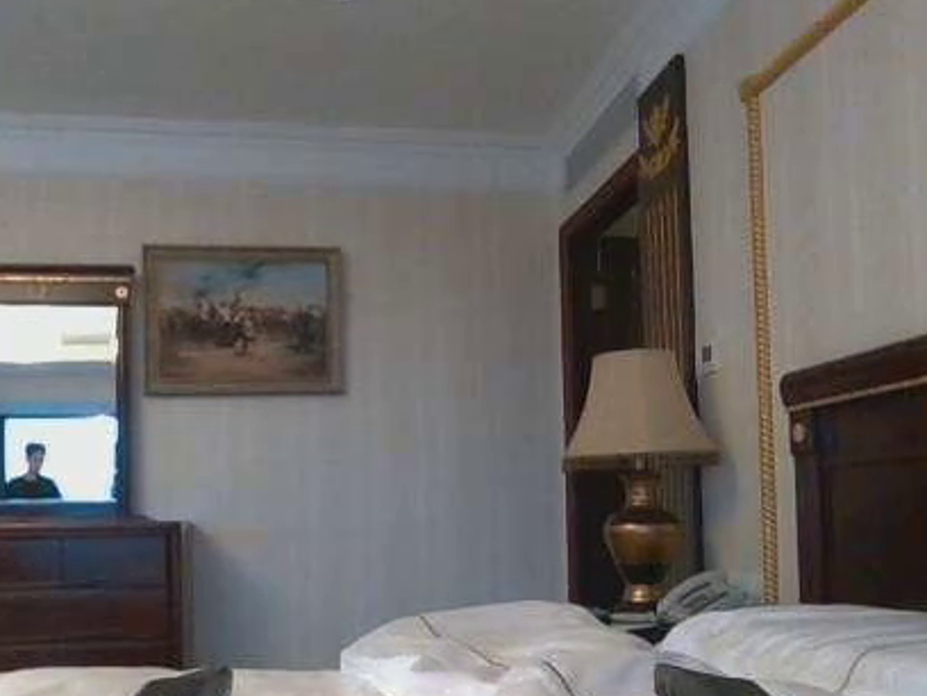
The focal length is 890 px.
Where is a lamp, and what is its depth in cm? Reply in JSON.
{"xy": [637, 424], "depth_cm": 237.6}
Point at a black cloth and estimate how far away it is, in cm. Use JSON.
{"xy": [21, 487], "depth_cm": 343.7}
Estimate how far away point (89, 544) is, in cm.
302.5
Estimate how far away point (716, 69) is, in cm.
251.3
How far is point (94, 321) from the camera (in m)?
3.51
